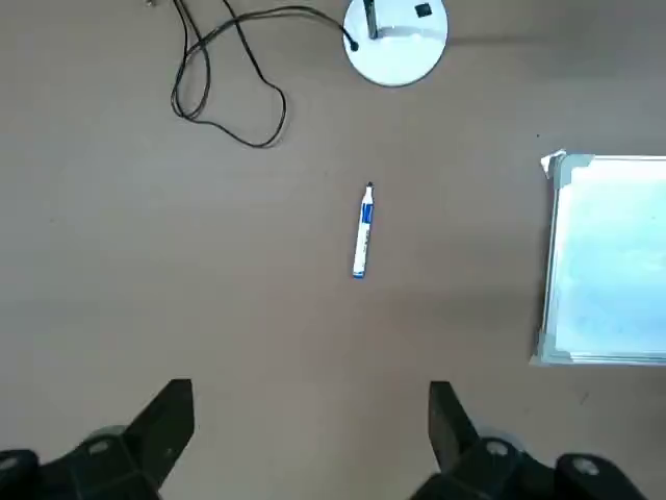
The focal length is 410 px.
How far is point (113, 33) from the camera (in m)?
0.57
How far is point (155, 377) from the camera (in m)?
0.63
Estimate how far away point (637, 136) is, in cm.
54.9
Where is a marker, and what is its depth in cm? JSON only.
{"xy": [366, 203], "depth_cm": 57.1}
